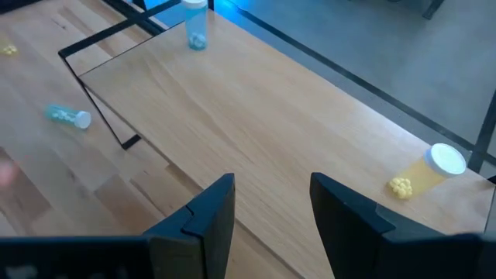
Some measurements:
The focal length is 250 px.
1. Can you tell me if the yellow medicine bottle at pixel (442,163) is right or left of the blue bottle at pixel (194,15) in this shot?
right
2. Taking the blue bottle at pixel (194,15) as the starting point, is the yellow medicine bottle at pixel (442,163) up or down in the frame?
down
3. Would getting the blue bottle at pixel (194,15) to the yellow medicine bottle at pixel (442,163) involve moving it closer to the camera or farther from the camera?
closer
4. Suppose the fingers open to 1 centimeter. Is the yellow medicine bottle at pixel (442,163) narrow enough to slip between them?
no
